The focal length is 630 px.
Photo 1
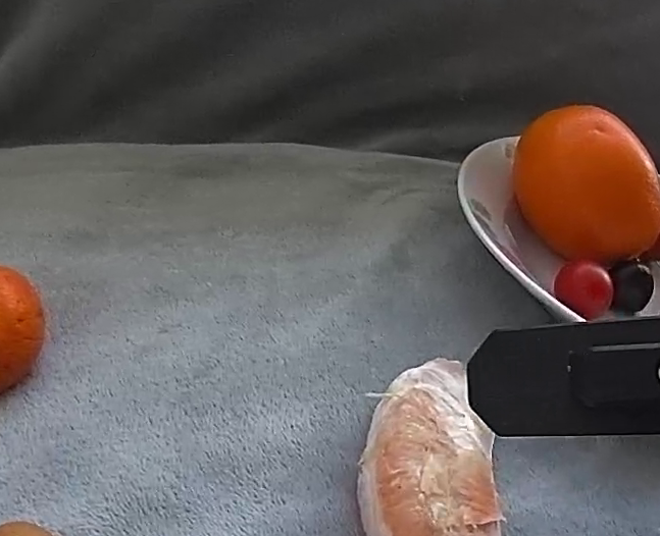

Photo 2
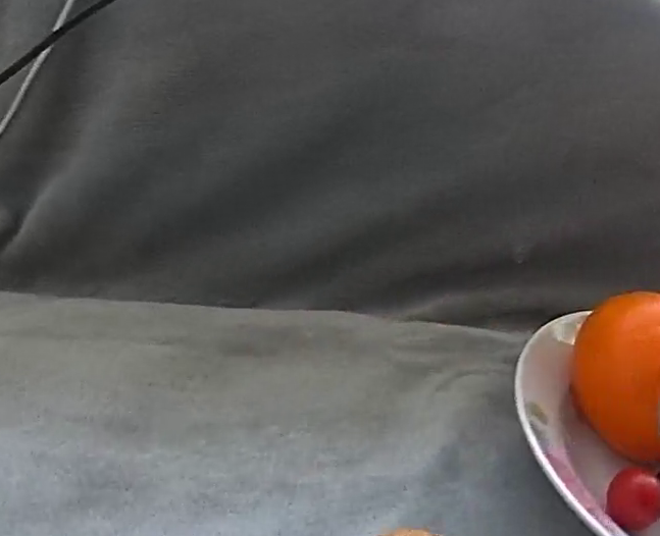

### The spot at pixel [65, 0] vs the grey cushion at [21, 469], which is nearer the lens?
The grey cushion at [21, 469].

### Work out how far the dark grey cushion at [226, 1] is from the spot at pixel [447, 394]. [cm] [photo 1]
22.7 cm.

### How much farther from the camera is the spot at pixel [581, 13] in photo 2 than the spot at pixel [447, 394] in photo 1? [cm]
8.9 cm.

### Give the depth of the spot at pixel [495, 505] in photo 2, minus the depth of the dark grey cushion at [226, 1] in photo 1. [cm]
-7.8 cm.

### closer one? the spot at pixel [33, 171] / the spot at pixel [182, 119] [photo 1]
The spot at pixel [33, 171].

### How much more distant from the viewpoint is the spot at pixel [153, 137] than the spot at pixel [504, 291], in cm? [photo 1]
7.6 cm.

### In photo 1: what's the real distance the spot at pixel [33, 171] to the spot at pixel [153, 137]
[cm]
8.1 cm.

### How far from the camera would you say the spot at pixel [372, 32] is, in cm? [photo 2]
26.6 cm.

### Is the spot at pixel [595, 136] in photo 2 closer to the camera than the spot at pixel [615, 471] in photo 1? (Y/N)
N.

